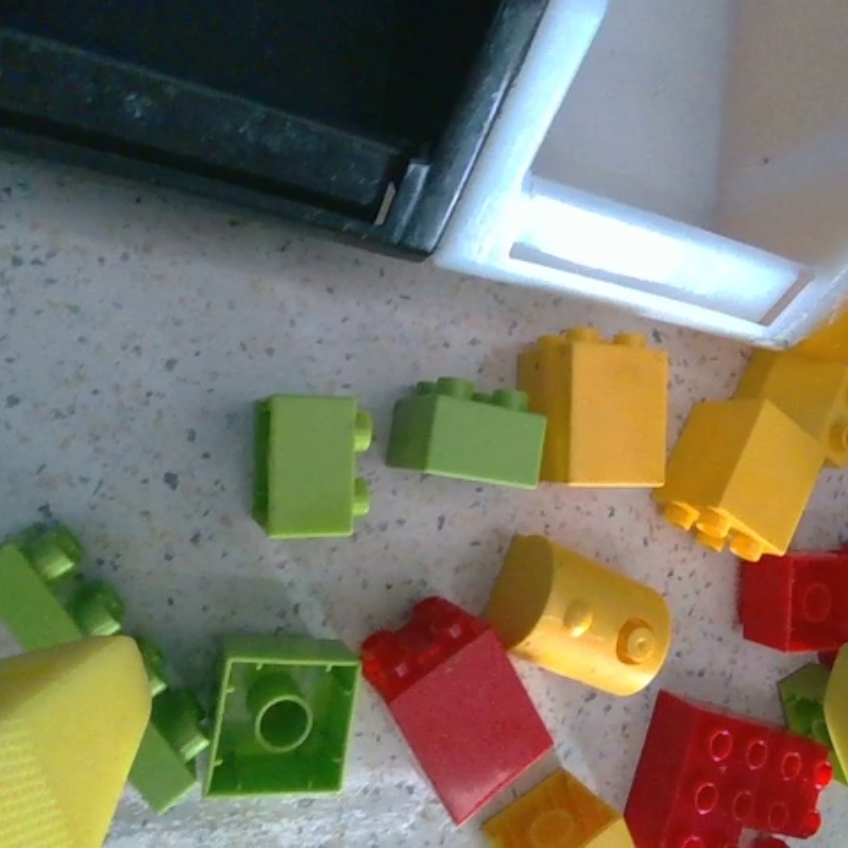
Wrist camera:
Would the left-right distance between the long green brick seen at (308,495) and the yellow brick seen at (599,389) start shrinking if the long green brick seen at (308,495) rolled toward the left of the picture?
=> No
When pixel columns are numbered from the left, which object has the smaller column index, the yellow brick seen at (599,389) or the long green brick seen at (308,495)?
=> The long green brick
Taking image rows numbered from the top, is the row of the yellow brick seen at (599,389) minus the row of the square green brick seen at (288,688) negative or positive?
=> Negative
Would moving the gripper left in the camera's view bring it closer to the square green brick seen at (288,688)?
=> Yes
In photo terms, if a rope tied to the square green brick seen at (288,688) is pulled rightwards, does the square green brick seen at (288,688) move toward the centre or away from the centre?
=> Toward the centre
